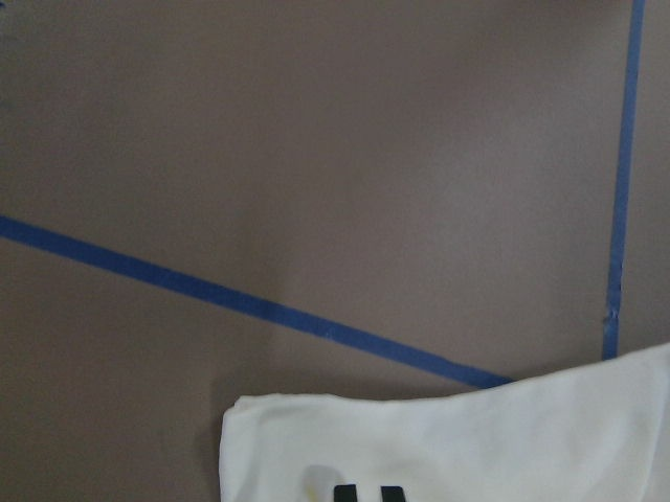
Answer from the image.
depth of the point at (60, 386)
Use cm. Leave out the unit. 22.7
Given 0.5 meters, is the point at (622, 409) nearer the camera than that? Yes.
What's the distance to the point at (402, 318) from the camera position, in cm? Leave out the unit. 26.7
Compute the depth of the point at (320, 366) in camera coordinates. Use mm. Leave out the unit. 252
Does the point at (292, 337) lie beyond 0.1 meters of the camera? Yes.
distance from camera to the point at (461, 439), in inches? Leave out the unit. 10.0
